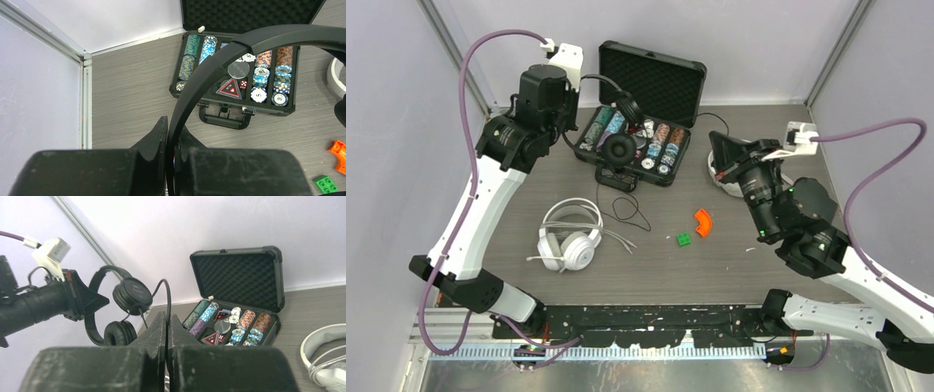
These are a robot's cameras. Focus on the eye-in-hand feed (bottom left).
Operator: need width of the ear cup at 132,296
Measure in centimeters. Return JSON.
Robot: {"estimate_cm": 6.8}
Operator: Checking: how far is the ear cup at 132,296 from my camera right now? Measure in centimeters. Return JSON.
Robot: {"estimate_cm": 29.9}
